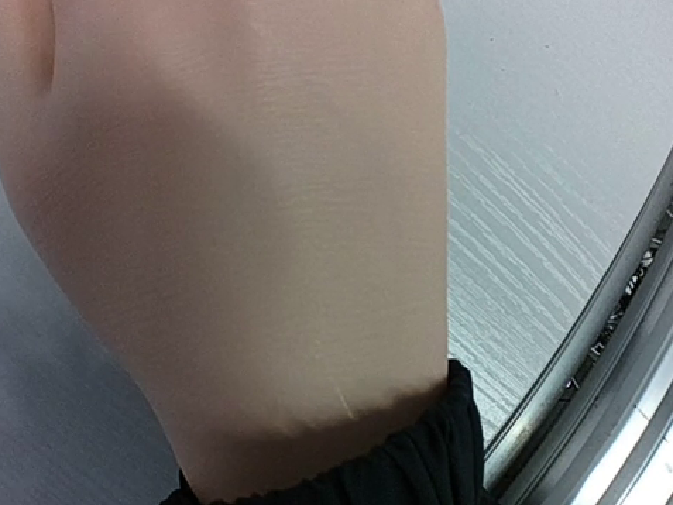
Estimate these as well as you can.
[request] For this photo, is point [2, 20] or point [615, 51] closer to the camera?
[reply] point [2, 20]
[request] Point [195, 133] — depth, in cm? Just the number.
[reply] 6.2
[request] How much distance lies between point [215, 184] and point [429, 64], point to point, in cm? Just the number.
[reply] 4.1
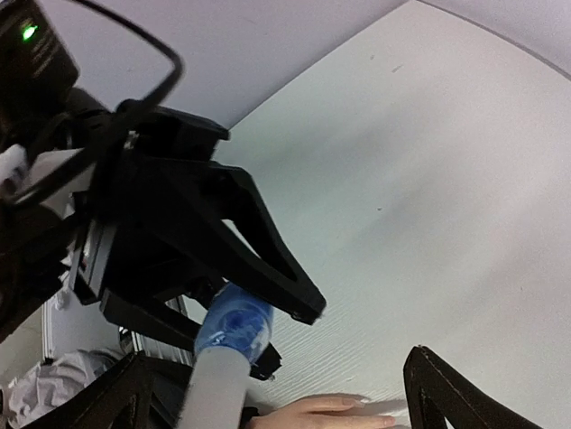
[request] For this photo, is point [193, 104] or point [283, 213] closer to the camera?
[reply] point [283, 213]
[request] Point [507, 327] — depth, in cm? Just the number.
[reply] 25.3
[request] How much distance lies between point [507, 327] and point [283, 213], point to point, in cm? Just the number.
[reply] 33.3
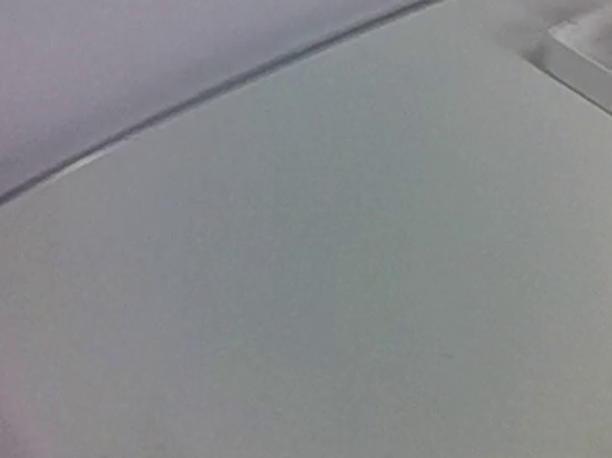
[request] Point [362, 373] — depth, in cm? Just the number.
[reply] 36.3
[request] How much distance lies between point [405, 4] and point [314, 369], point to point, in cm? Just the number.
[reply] 44.4
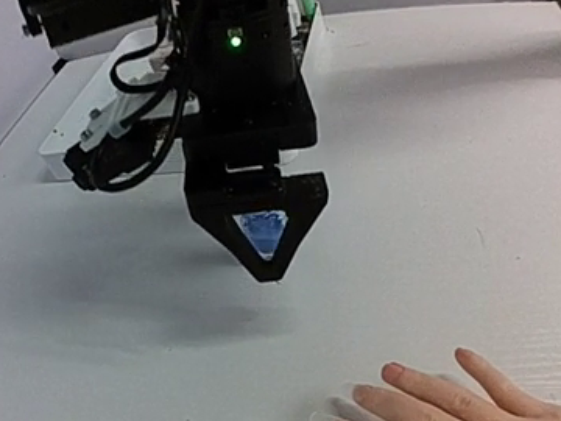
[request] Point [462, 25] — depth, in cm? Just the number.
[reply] 56.6
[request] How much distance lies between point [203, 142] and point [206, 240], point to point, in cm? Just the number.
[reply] 16.8
